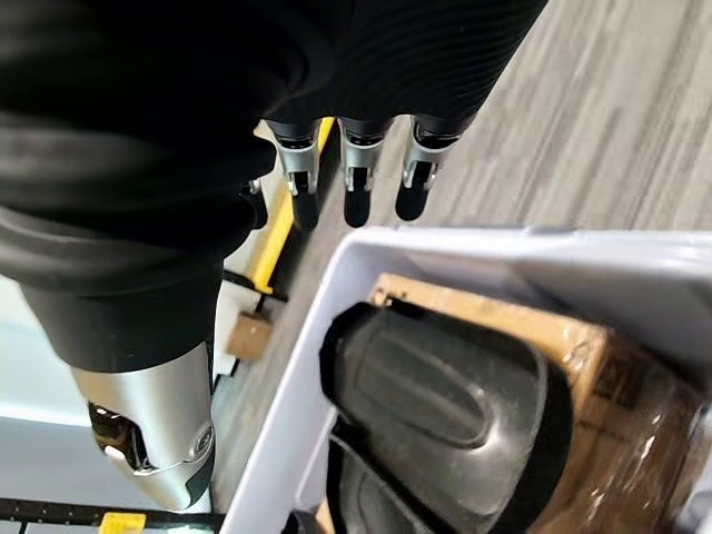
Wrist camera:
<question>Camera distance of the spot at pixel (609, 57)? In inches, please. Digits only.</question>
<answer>25.9</answer>
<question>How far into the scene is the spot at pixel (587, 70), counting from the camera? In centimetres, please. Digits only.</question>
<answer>68.8</answer>
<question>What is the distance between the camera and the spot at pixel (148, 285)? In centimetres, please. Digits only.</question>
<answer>5.4</answer>
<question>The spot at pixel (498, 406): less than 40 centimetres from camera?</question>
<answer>Yes</answer>
